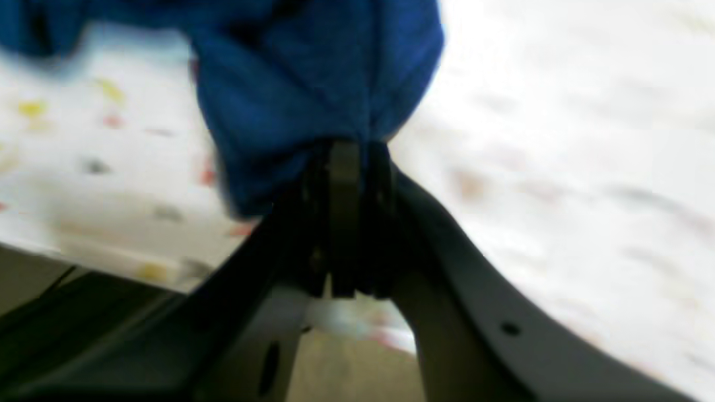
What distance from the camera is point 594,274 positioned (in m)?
0.137

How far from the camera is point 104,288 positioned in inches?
9.10

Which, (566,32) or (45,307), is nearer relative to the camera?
(566,32)

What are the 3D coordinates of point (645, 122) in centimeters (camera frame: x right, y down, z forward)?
(9.9, -2.7, 12.3)

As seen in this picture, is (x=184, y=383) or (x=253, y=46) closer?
(x=184, y=383)

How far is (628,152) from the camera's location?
126 millimetres

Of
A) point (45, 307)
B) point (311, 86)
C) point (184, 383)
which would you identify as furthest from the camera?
point (45, 307)

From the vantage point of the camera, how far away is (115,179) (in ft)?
0.452

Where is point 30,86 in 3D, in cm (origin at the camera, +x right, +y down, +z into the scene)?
(-12.2, -4.3, 13.3)

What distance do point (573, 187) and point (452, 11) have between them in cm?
7.5

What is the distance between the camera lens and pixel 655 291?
137mm

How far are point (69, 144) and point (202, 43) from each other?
0.069 m

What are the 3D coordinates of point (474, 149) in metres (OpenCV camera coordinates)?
(0.042, -0.018, 0.129)

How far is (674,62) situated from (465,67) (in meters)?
0.068

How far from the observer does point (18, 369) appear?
6.68 inches

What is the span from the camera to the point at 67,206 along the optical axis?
0.449 feet

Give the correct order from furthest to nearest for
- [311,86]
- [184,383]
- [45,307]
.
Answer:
1. [45,307]
2. [311,86]
3. [184,383]

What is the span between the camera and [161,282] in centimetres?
13.4

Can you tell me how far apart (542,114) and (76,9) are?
16.0 cm

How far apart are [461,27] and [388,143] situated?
4.5cm

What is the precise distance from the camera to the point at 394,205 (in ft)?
0.297

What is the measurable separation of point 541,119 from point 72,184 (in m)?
0.175

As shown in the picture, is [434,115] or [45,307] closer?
[434,115]
